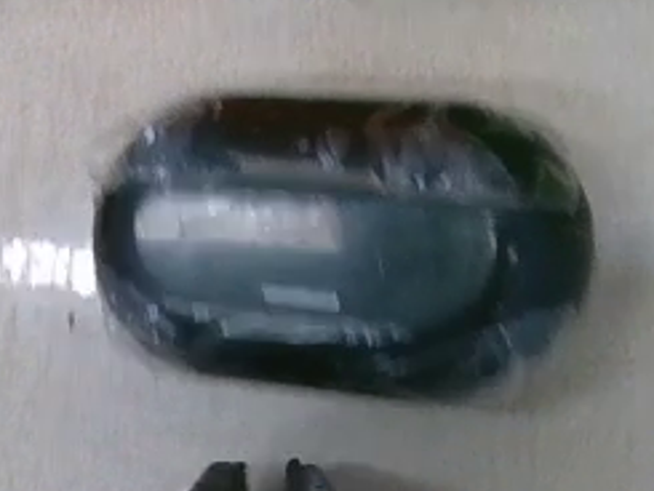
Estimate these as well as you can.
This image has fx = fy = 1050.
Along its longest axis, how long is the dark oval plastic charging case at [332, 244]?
Approximately 2.5 inches.
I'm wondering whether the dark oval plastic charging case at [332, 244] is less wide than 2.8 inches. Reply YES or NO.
YES.
